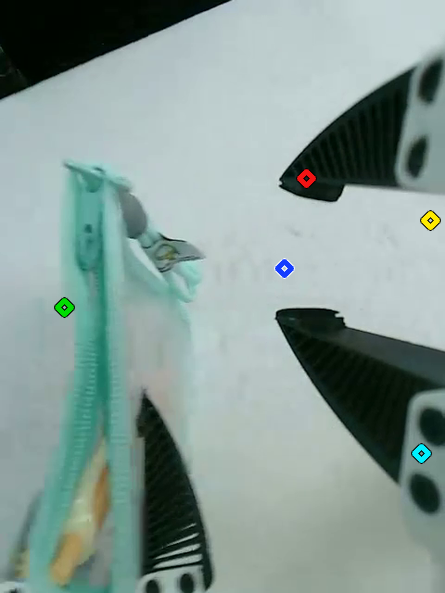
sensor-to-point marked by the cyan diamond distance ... 7.3 cm
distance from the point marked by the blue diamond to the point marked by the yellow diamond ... 12.8 cm
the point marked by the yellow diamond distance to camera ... 34.4 cm
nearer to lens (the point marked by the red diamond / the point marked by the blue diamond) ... the point marked by the red diamond
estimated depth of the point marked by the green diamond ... 33.2 cm
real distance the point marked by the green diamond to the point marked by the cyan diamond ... 30.5 cm
